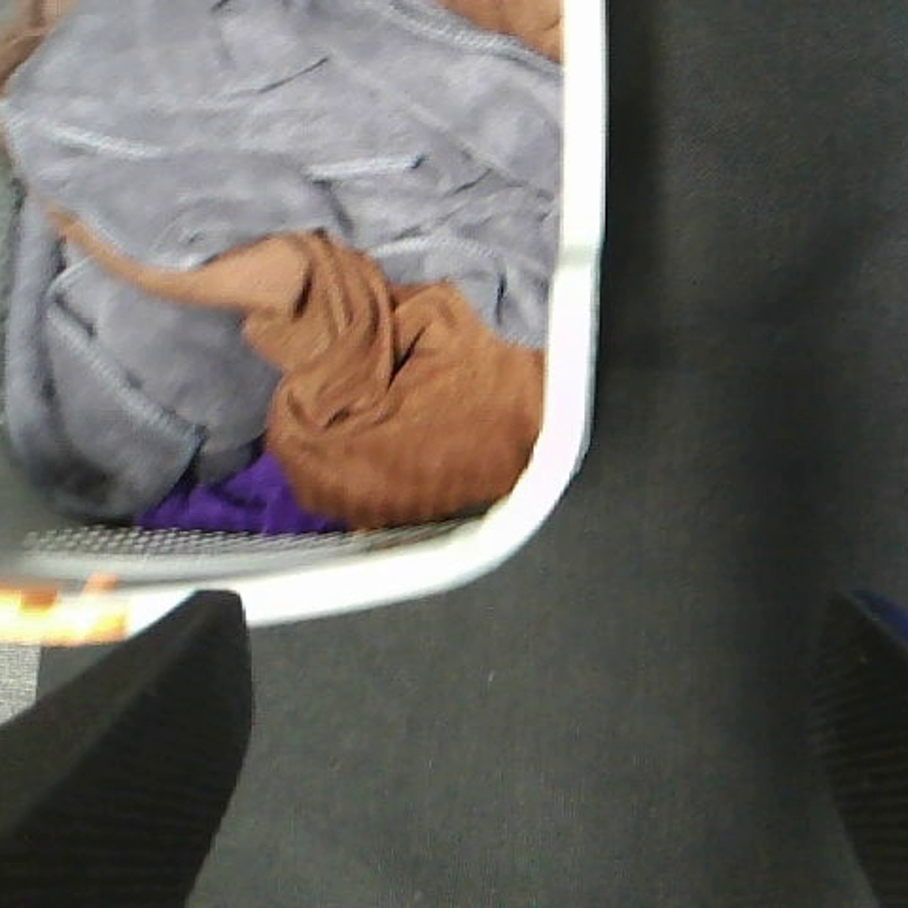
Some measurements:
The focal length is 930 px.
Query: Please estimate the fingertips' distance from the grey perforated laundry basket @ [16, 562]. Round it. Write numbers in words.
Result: twenty-four centimetres
